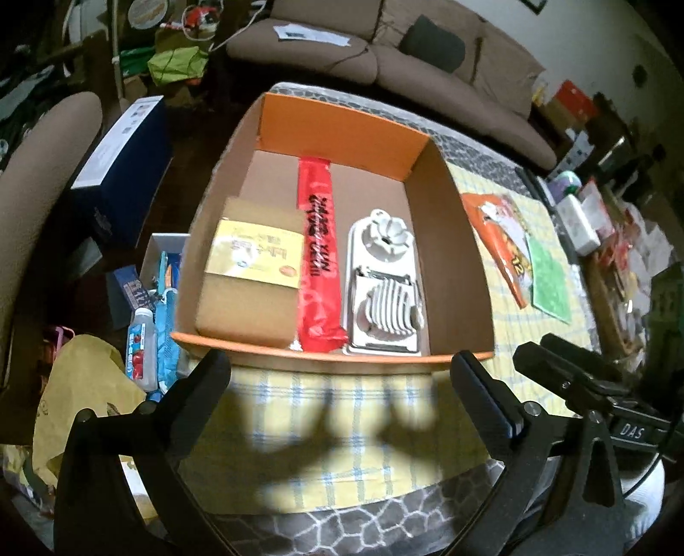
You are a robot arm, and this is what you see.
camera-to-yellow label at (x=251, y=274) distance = 0.186 m
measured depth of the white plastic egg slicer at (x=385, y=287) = 0.271 m
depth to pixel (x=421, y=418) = 0.235 m
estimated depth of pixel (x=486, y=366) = 0.286 m
